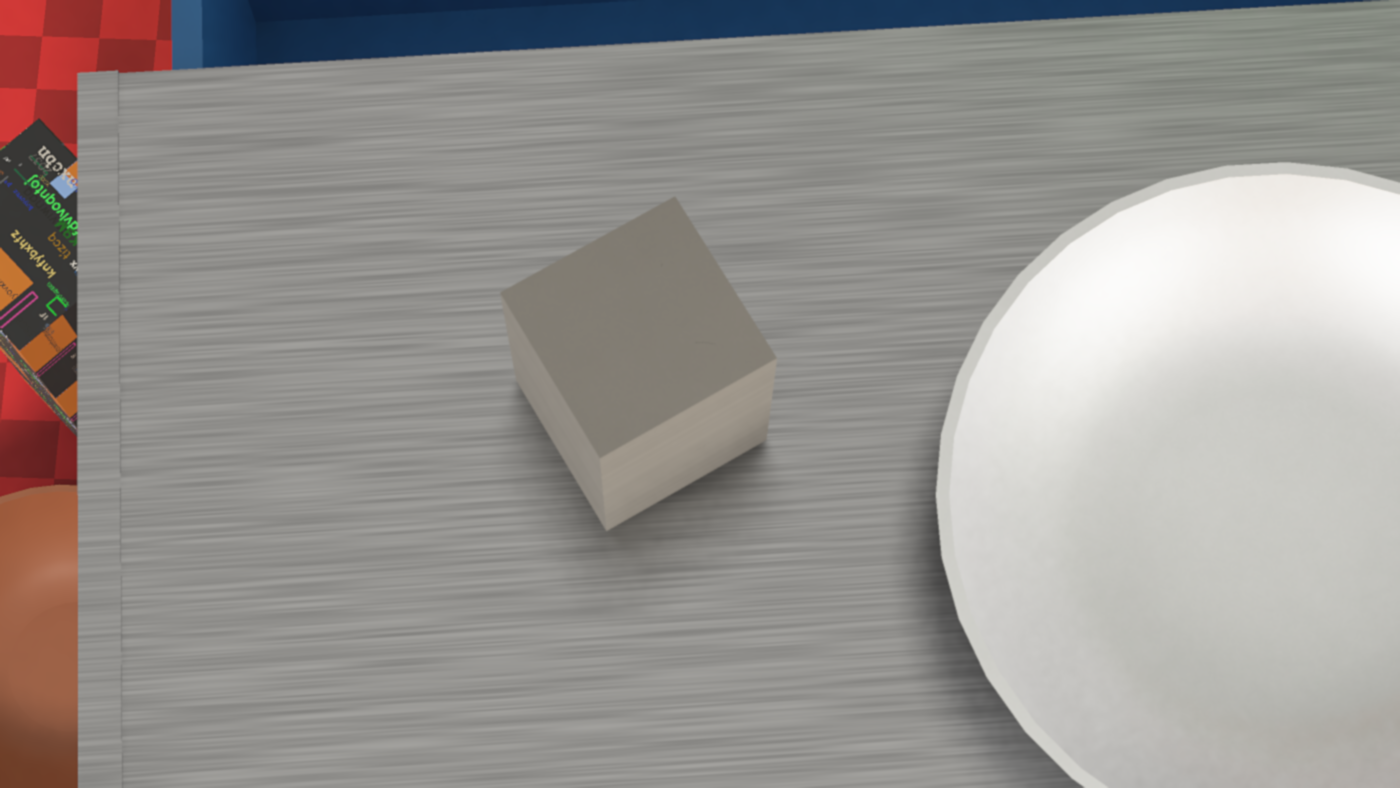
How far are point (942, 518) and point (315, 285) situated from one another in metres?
0.16

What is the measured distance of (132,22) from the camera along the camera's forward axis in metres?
1.30

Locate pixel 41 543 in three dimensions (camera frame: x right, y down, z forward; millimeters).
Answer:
(-295, 67, 1203)

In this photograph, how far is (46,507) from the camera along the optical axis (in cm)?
119.1

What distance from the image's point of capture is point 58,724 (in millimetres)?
1194

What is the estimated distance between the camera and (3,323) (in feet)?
3.41

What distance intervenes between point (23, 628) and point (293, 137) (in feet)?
1.99

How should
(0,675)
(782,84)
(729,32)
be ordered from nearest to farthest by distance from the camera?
1. (782,84)
2. (729,32)
3. (0,675)

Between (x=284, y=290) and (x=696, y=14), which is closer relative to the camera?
(x=284, y=290)

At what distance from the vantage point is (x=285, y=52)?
0.82 m

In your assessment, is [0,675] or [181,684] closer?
[181,684]

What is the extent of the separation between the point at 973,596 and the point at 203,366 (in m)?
0.19

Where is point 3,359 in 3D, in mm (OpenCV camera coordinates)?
(-324, -16, 1247)

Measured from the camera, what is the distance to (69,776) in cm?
117.7

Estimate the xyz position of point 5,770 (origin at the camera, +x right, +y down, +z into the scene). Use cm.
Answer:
(-30.4, 16.5, 117.4)

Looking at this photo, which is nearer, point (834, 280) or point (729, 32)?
point (834, 280)

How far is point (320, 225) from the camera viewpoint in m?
0.65

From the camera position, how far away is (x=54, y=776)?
1.18 meters

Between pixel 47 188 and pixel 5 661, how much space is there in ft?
0.84

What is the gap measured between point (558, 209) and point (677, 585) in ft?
0.32

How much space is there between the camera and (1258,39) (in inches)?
26.38

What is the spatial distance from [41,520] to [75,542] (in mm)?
19

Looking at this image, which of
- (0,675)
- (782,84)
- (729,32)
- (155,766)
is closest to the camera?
(155,766)
